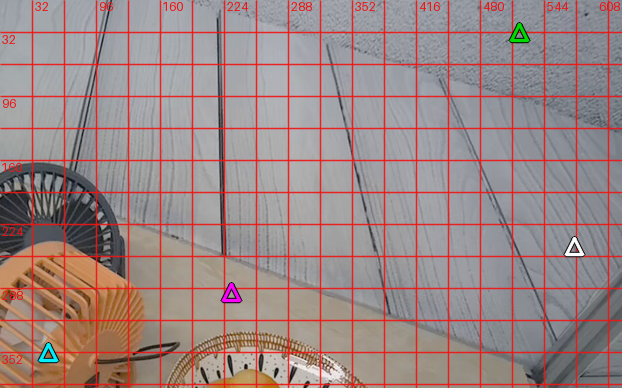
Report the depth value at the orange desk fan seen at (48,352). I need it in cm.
24.6cm

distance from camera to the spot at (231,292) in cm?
52.9cm

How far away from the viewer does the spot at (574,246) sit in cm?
63.1cm

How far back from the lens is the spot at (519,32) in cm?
70.0cm

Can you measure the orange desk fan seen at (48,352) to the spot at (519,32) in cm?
63.7cm

